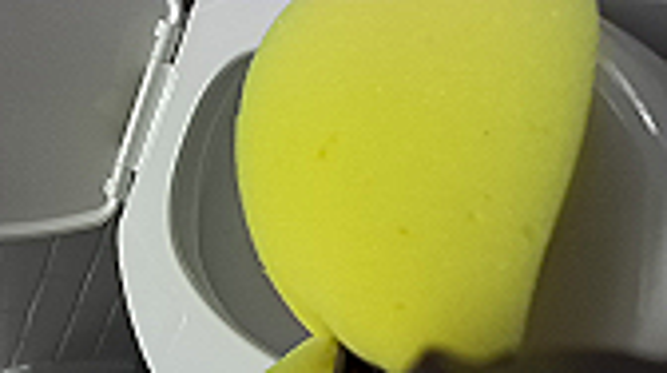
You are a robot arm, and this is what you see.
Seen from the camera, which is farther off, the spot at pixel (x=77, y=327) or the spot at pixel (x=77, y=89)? spot at pixel (x=77, y=327)
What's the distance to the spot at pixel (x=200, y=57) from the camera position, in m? 0.358
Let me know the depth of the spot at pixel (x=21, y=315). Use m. 0.703
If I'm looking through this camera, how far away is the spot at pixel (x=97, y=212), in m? 0.405
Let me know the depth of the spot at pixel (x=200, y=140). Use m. 0.368
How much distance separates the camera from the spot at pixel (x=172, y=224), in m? 0.356
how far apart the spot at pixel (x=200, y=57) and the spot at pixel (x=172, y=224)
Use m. 0.175
